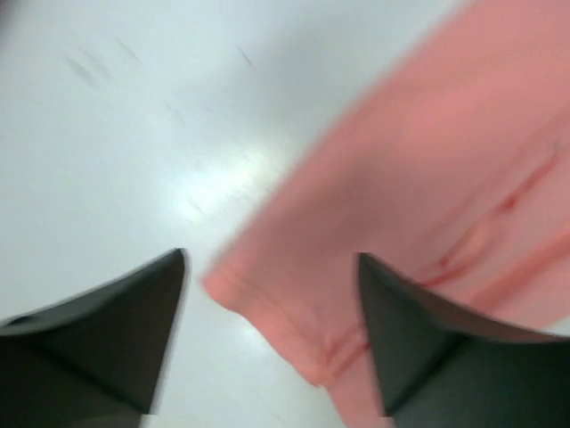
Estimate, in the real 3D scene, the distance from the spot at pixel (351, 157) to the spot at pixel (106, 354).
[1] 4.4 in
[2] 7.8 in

2

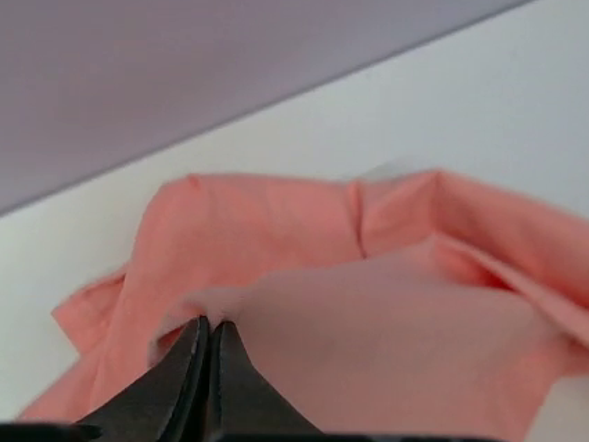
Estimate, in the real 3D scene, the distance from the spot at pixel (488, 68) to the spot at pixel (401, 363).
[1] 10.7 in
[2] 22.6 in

1

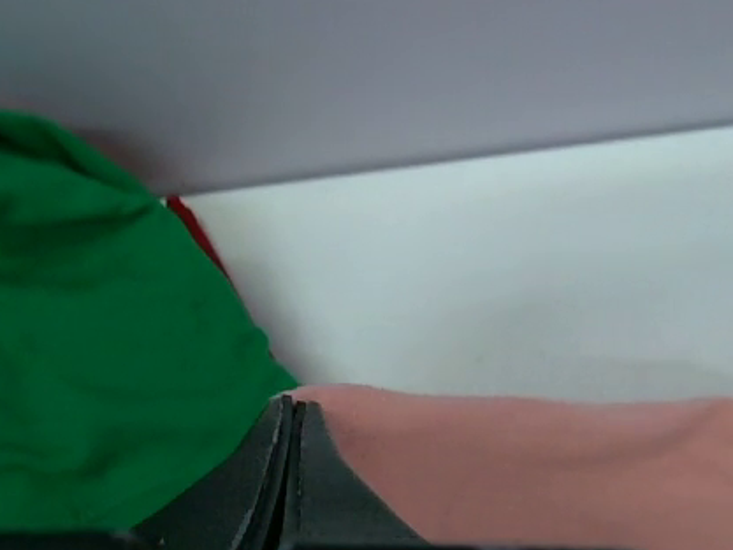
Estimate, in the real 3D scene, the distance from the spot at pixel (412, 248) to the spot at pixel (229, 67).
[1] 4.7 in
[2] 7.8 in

1

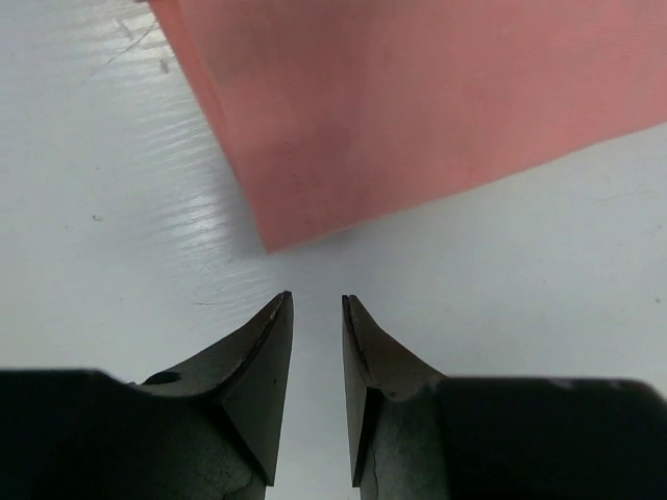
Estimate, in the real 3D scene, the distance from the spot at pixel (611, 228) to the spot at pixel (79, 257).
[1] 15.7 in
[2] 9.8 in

2

